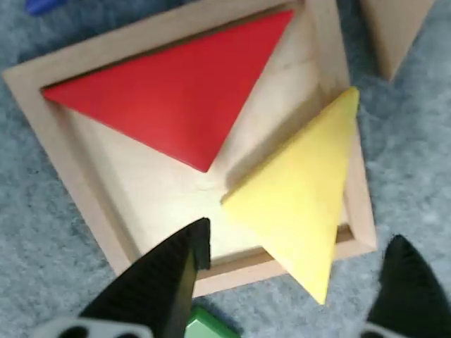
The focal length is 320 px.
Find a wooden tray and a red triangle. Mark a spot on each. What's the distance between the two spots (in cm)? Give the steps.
Wooden tray: pixel (134, 195), depth: about 14.3 cm
Red triangle: pixel (177, 98), depth: about 12.2 cm
Difference across the image: about 4.5 cm
Depth difference = 14.3 - 12.2 = 2.1 cm
Total distance = sqrt(difference across the image^2 + depth difference^2) = sqrt(4.5^2 + 2.1^2) = 5.0 cm
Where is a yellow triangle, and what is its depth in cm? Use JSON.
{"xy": [290, 200], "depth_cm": 13.6}
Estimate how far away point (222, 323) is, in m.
0.175
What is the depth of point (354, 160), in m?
0.135
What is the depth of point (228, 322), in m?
0.175
